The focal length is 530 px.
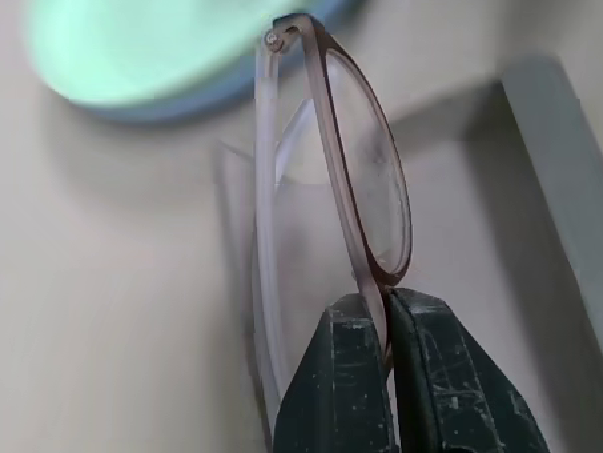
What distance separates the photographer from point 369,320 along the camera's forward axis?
8.3 cm

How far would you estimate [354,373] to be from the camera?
0.071 metres

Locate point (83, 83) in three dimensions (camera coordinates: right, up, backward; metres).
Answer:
(-0.099, 0.065, -0.246)

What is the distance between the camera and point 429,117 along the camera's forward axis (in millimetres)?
177

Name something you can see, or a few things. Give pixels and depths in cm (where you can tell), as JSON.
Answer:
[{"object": "glasses", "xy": [365, 155]}, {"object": "light blue plate", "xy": [167, 108], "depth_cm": 22.4}]

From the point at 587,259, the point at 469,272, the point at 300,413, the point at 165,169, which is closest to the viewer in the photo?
the point at 300,413

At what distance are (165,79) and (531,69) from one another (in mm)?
143

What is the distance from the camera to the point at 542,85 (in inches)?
5.47

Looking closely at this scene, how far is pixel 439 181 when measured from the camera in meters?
0.169

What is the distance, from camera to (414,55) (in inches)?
7.53

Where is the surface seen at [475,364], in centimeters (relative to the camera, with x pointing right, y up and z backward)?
(2.4, -1.9, -7.1)

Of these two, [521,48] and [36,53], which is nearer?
[521,48]

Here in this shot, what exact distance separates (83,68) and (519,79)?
200 mm

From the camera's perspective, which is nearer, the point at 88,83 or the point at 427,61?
the point at 427,61

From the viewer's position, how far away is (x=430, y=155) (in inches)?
6.81

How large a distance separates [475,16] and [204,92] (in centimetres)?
10.7

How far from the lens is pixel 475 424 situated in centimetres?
6.3

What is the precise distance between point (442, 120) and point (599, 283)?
7.7cm
